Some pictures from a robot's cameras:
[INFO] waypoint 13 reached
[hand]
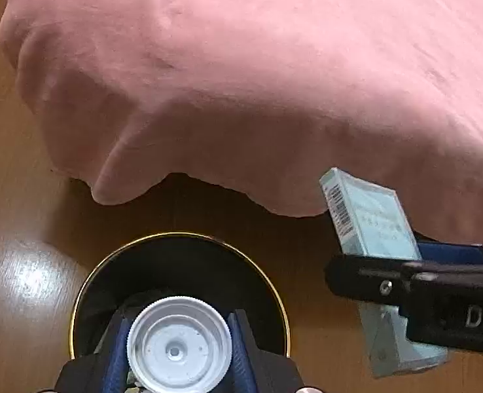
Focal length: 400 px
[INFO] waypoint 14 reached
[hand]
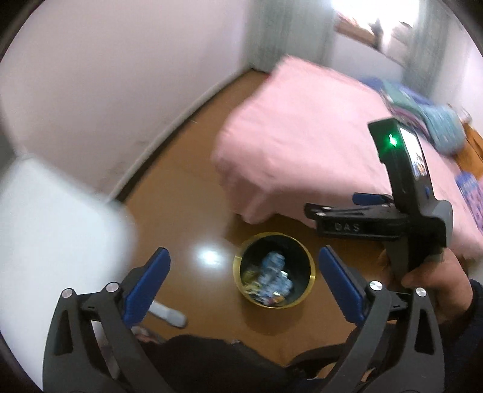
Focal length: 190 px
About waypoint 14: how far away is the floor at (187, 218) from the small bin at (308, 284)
58.4 cm.
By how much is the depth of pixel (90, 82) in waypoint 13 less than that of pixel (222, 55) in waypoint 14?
94.4 cm.
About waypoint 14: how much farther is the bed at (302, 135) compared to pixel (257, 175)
8.6 cm.
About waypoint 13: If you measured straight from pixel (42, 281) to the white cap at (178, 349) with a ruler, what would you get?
54.0 cm.
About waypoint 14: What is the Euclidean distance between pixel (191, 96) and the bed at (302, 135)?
93.7 cm.
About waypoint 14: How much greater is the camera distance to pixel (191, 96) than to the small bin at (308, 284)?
65.4 cm.
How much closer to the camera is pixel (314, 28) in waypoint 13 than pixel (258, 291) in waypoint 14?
19.6 cm.
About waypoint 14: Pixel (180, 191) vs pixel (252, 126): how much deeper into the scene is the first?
31.5 cm.
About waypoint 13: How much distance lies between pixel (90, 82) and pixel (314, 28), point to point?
24.9 cm.
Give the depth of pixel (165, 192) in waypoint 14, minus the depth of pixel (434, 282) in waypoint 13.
79.1 cm.
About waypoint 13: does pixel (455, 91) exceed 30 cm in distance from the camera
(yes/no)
Yes.
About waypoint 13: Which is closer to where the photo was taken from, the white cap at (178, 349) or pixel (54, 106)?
The white cap at (178, 349).
